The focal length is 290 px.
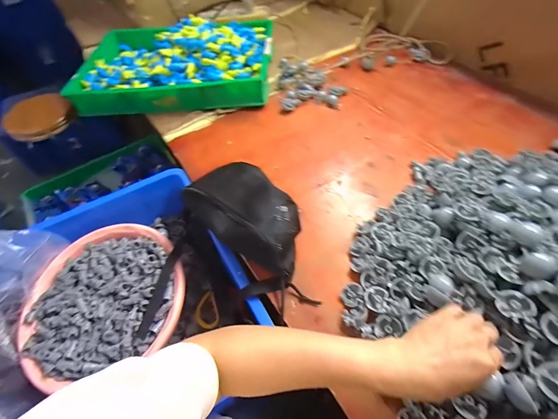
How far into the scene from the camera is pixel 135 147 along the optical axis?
1.307m

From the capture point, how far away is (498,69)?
0.819 metres

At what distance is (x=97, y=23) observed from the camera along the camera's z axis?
1.351 meters

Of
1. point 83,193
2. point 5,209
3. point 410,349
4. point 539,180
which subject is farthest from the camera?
point 5,209

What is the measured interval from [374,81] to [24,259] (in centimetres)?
96.7

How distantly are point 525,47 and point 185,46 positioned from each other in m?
0.903

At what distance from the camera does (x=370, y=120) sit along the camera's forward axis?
760 millimetres

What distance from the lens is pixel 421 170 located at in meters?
0.618

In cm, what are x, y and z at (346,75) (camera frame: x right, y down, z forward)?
(20.1, -39.9, 87.3)

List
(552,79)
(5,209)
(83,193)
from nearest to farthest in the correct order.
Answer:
1. (552,79)
2. (83,193)
3. (5,209)

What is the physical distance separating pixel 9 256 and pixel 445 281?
81.7 centimetres

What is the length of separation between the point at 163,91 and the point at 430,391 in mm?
845

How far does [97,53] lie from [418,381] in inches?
49.79

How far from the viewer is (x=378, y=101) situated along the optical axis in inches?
31.38

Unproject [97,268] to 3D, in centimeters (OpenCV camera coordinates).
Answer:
(-38.9, 12.7, 62.9)

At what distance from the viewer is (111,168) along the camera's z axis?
4.135ft

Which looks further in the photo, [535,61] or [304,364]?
[535,61]

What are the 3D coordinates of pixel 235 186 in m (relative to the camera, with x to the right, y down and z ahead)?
(-0.079, -0.041, 0.525)

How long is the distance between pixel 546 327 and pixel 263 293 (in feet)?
1.218

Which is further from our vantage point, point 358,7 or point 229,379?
point 358,7

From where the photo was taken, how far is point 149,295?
58.5cm

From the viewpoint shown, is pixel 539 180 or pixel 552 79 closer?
pixel 539 180

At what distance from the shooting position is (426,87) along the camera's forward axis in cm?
81.9
